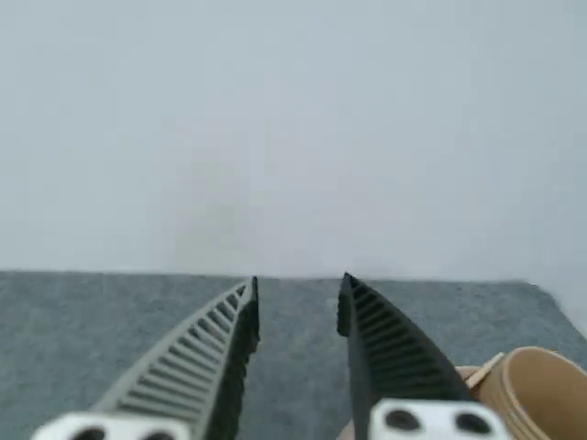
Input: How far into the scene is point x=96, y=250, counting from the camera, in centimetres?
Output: Maybe 44.9 cm.
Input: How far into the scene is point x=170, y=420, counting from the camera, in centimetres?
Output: Maybe 7.4 cm.
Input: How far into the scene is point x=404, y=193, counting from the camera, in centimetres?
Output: Maybe 49.7 cm.
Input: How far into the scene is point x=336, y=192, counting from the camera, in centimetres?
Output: Maybe 47.3 cm.
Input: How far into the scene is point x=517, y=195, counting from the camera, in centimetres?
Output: Maybe 54.2 cm.
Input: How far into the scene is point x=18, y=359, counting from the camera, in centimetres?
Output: Maybe 34.3 cm.
